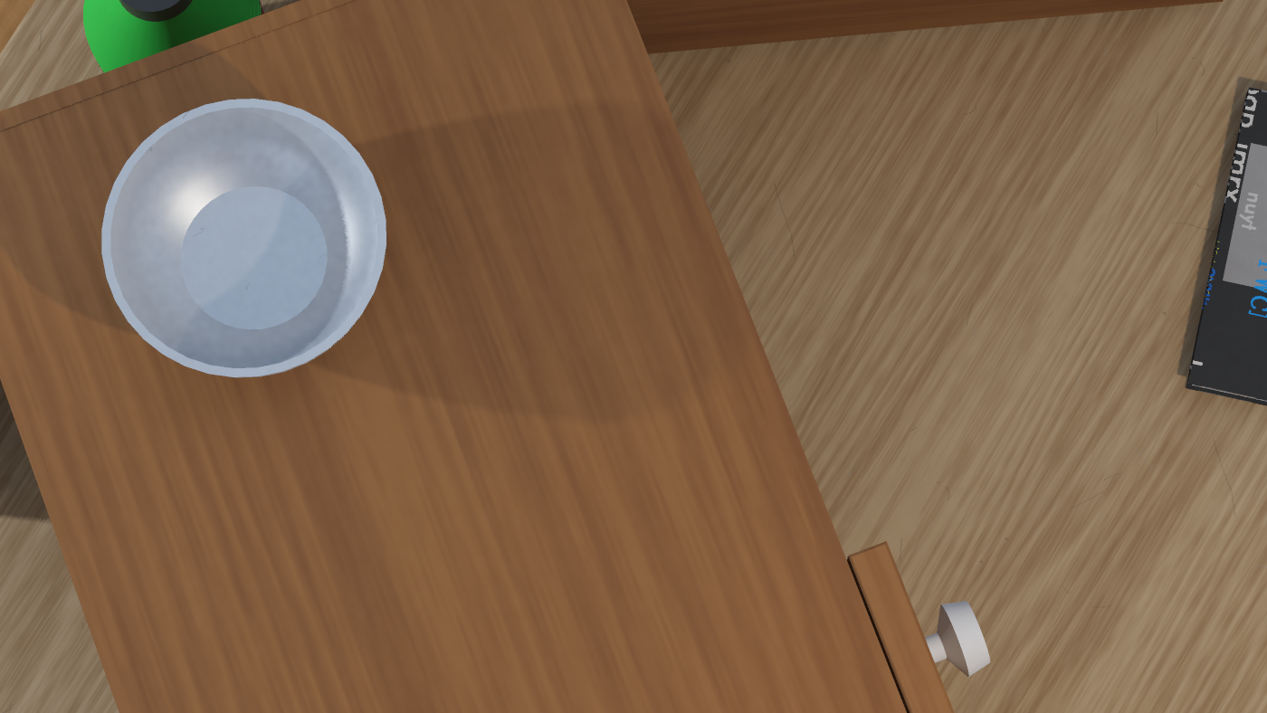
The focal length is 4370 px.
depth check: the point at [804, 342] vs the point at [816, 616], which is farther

Probably the point at [804, 342].

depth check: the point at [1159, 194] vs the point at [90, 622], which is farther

Probably the point at [1159, 194].

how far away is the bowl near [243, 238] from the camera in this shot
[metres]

That's 1.50 m.

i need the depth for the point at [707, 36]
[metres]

I'd say 1.71 m.

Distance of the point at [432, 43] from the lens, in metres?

Close to 1.51 m.

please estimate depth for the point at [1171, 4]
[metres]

It's about 1.72 m away.

